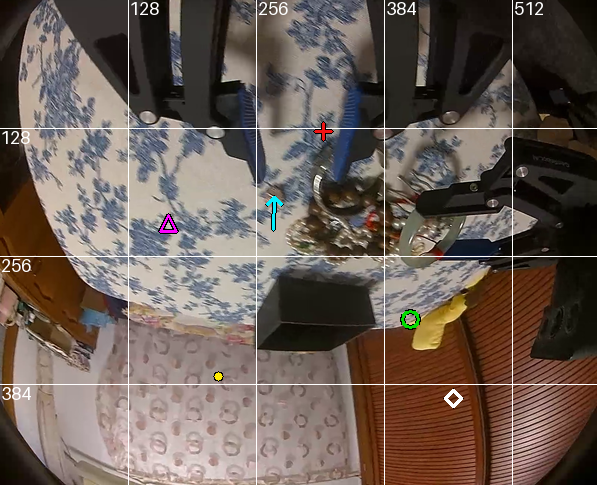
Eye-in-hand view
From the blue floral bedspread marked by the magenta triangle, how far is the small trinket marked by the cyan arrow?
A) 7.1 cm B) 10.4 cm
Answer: B)
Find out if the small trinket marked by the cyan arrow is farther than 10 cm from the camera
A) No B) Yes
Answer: B)
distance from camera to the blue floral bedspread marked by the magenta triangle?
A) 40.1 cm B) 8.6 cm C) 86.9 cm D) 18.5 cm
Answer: D)
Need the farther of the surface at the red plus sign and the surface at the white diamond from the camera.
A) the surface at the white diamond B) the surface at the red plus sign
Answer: A)
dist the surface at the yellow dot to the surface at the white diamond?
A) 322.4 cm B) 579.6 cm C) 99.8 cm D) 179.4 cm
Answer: D)
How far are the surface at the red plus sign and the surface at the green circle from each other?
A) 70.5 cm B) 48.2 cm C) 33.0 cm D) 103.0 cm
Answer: B)
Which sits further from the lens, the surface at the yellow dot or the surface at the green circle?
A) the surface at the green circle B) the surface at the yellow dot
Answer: B)
